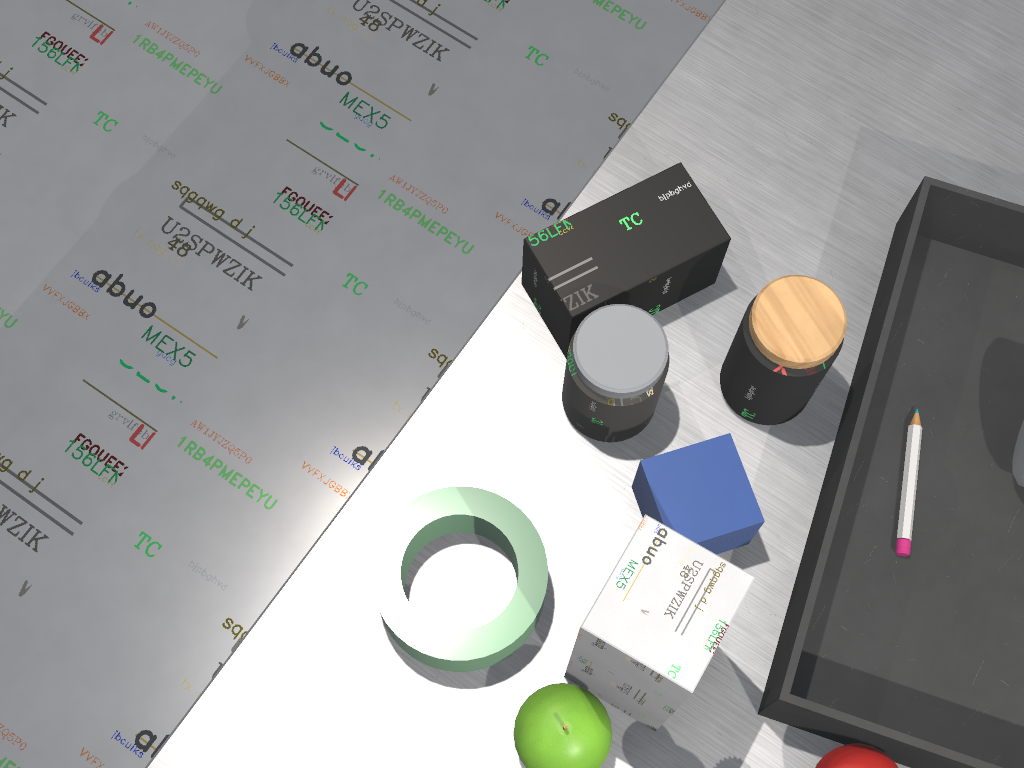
The box seen at 656,623 sits 771 mm from the camera.
The range from the camera to the block seen at 700,494 is 922 mm.
Of the two, the spot at pixel 913,719 and the spot at pixel 572,189, the one nearest the camera is the spot at pixel 913,719.
By my estimate, the jar seen at 615,372 is 907 mm from the camera.
